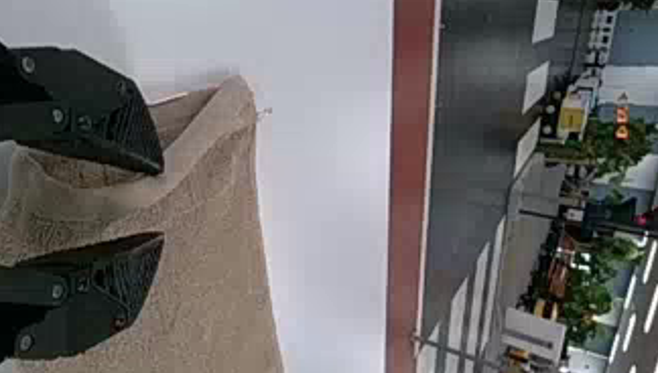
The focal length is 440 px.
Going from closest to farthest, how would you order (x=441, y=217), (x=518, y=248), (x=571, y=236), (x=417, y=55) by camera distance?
(x=417, y=55) → (x=441, y=217) → (x=518, y=248) → (x=571, y=236)

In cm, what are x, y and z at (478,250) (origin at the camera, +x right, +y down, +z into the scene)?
(173.0, 74.8, 515.0)

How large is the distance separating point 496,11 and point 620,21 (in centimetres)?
1155.5

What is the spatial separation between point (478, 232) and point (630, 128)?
542.6cm

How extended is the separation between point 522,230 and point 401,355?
5441mm

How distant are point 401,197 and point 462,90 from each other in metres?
1.274

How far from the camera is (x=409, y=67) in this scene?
260.4 cm

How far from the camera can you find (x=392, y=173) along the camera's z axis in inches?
104.38

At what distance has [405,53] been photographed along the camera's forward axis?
2.510 m

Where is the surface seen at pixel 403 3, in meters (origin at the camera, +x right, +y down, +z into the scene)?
(0.390, -0.972, 2.374)

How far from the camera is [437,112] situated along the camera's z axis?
317.6 cm

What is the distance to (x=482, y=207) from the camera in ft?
16.406

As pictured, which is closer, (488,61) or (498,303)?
(488,61)

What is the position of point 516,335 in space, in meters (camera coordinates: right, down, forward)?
(3.056, 2.439, 7.164)

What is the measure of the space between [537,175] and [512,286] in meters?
2.087

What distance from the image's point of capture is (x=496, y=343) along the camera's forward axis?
24.607ft

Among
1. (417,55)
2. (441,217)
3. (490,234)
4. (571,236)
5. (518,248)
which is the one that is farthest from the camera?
(571,236)

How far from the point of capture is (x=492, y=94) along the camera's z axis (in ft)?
14.765

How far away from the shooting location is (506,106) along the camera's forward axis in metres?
5.192

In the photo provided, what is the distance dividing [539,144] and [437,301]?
530.7 centimetres

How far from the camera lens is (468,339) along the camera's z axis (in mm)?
5524

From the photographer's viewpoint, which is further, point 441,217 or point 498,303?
point 498,303
